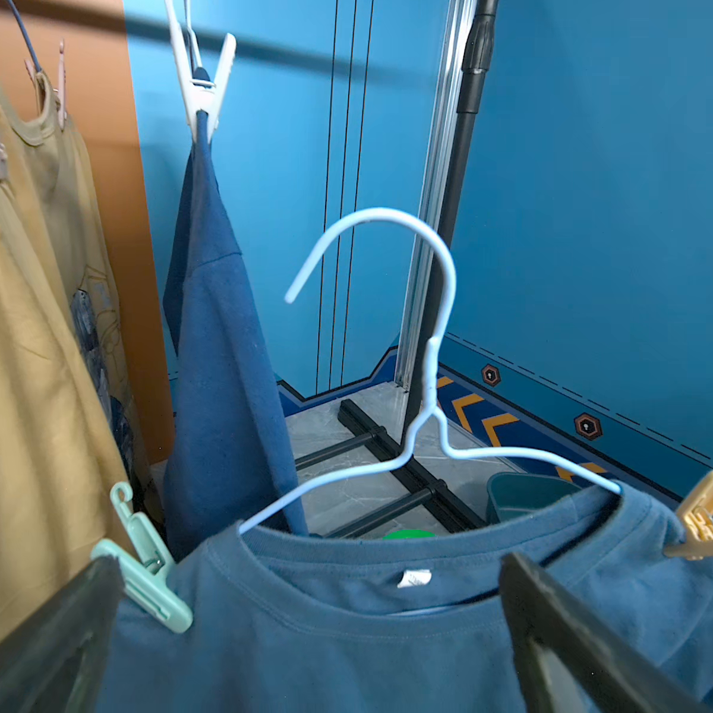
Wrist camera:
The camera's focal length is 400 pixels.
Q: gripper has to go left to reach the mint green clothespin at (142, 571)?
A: yes
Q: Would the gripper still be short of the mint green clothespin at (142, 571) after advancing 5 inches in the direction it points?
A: no
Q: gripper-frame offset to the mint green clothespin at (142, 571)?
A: 3.3 inches left / 3.6 inches down / 2.6 inches forward
